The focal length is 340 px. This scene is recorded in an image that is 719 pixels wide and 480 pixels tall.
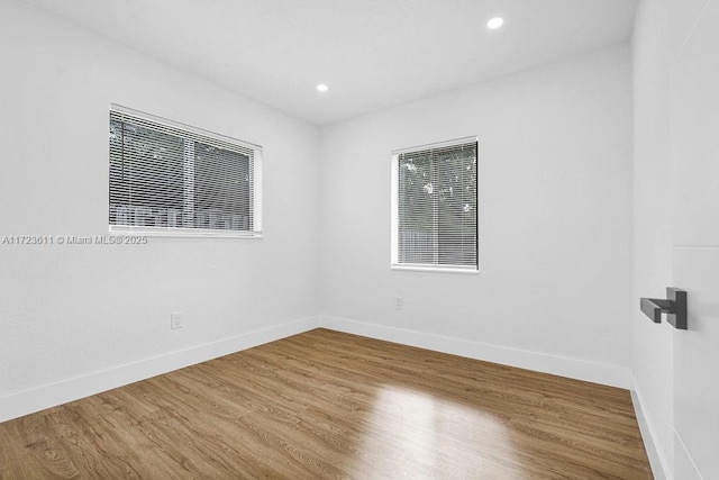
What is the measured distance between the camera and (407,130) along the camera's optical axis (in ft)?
12.9

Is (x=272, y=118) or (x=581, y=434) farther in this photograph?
(x=272, y=118)

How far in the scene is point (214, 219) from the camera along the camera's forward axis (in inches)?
139

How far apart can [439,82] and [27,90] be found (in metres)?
3.34

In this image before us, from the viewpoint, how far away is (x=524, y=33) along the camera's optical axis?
2.64 metres

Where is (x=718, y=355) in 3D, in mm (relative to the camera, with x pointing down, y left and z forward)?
(166, -514, 486)

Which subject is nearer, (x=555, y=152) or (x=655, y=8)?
(x=655, y=8)

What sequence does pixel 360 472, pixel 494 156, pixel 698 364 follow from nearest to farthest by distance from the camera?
1. pixel 698 364
2. pixel 360 472
3. pixel 494 156

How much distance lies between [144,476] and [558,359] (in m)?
3.10

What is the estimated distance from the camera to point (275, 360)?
335 centimetres

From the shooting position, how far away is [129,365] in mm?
2799

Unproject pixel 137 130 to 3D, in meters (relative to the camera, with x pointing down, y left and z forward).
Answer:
(-0.95, 1.93, 2.95)

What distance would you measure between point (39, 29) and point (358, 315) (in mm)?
3810

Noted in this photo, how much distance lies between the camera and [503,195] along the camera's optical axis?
10.8 ft

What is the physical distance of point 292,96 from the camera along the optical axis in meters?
3.76

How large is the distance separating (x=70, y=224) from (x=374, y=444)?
8.65ft

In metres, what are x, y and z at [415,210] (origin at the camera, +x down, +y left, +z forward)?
(-0.34, -0.65, 3.98)

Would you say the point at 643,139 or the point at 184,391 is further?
the point at 184,391

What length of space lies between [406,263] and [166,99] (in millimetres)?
2942

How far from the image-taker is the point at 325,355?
3.49 metres

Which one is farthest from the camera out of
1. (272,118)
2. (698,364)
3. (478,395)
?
(272,118)

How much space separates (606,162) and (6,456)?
14.6ft

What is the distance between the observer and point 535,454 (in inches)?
72.9
